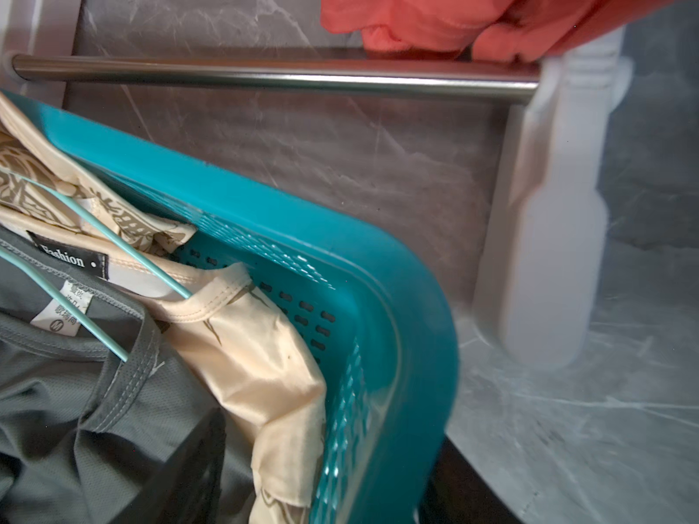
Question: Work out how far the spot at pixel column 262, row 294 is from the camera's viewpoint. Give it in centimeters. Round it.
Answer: Approximately 17 cm.

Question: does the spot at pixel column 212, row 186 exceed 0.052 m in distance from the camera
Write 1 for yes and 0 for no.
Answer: 1

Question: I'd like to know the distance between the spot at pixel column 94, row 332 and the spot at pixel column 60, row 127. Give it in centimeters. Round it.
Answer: Just about 10 cm.

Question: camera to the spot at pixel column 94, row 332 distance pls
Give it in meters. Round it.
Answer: Around 0.14 m.

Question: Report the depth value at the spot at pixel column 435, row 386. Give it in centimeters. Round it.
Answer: That's 7 cm.

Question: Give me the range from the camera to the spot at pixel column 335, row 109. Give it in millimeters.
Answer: I'd say 195 mm.

